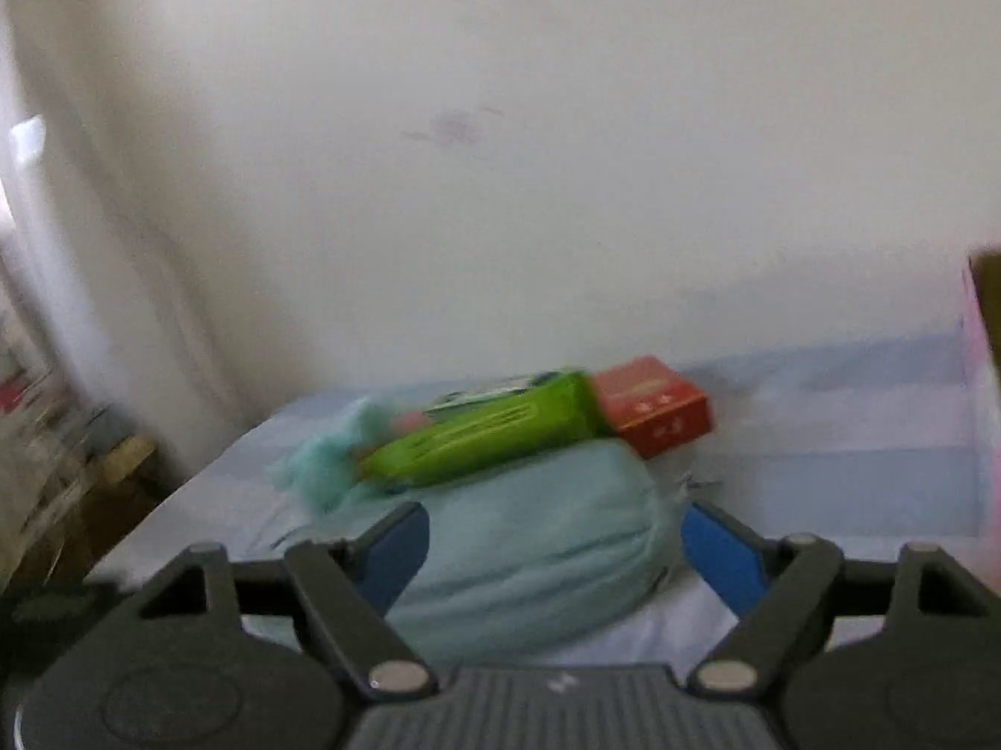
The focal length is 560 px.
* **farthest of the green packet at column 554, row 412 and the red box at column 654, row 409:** red box
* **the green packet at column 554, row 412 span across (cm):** 2.9
